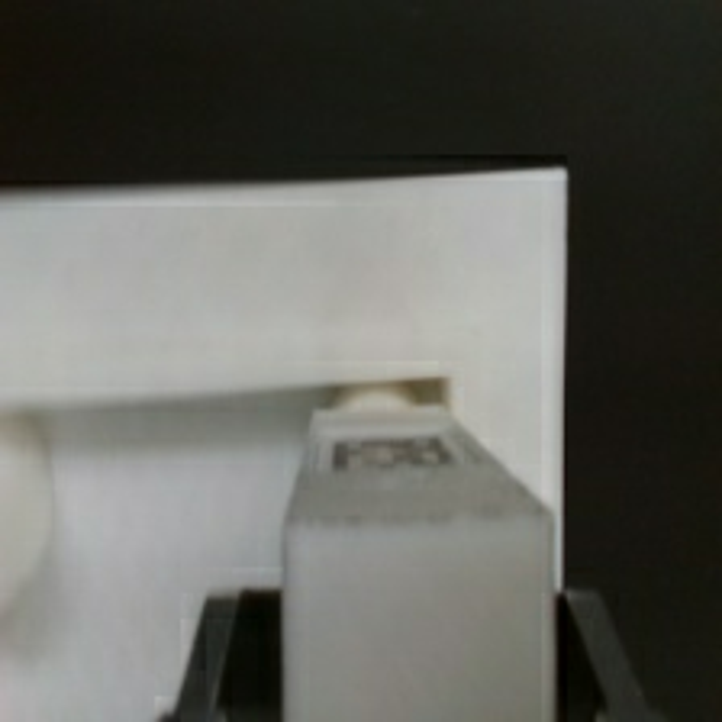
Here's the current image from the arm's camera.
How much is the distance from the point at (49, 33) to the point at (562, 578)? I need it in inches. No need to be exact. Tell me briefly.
Looks like 7 in.
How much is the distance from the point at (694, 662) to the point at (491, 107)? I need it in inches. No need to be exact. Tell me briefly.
Looks like 5 in.
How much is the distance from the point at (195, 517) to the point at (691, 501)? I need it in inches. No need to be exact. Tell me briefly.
Looks like 6 in.
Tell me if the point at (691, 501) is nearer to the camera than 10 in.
Yes
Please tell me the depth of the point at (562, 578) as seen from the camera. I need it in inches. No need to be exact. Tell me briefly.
I'd say 6 in.
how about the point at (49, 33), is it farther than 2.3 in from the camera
Yes
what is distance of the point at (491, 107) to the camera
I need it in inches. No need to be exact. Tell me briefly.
Depth: 6 in.
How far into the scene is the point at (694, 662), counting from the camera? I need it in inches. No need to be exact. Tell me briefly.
That's 6 in.
